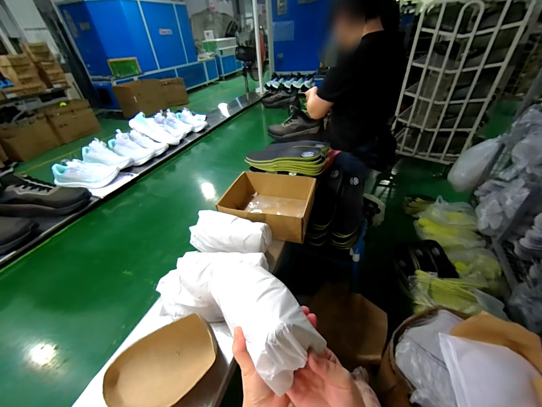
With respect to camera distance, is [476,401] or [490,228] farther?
[490,228]

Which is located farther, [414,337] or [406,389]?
[414,337]

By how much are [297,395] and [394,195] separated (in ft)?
6.468

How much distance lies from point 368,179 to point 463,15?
3.995 feet

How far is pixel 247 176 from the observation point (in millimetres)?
825

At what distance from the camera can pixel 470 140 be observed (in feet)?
5.795

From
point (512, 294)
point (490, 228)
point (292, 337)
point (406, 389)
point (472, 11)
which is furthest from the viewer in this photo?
point (472, 11)

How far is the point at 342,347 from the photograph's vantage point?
0.877 m

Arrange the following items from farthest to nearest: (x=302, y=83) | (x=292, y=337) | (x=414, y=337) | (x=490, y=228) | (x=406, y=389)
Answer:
(x=302, y=83), (x=490, y=228), (x=414, y=337), (x=406, y=389), (x=292, y=337)

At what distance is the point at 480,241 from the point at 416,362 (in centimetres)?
102.0

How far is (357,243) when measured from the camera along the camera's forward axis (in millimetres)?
959

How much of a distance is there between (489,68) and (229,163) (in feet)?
5.886

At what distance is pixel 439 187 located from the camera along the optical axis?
1.618 m

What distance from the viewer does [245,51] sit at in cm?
215.3

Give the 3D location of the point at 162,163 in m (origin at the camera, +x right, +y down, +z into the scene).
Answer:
(-0.568, -0.208, 1.198)

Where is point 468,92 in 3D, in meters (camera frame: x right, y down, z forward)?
(1.399, -0.781, 1.612)

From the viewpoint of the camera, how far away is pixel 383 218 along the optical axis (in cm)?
165.9

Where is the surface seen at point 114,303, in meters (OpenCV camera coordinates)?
(-0.400, 0.254, 0.581)

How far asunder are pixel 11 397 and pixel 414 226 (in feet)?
6.005

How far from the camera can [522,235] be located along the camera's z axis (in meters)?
1.102

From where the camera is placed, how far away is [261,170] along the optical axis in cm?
83.2

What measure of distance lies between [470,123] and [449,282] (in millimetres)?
1358

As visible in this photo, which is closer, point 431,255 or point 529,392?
point 529,392
